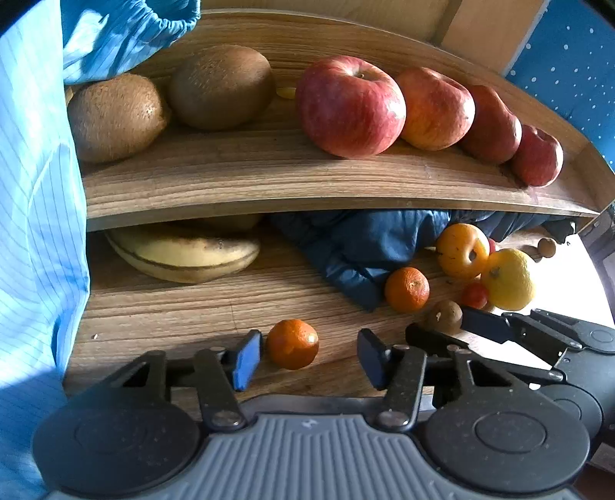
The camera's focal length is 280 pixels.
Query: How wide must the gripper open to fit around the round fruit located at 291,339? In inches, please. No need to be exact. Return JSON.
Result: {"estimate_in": 1}
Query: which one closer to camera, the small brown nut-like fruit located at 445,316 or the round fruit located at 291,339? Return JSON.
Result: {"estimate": "round fruit"}
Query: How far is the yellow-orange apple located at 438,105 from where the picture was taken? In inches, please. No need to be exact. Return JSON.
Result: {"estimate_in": 6}
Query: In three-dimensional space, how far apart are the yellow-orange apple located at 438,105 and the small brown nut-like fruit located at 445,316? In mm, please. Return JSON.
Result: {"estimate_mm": 143}
